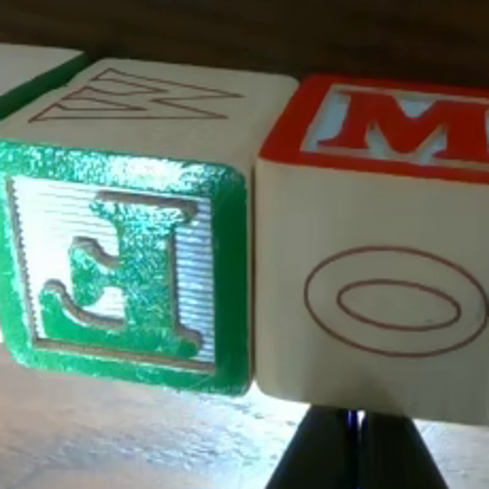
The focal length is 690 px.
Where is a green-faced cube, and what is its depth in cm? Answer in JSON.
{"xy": [111, 169], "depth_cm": 6.5}
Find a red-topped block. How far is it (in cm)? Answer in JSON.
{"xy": [405, 166], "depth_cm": 6.6}
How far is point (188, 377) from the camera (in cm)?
7.5
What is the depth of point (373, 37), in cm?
9.0
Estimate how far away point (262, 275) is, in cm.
6.9
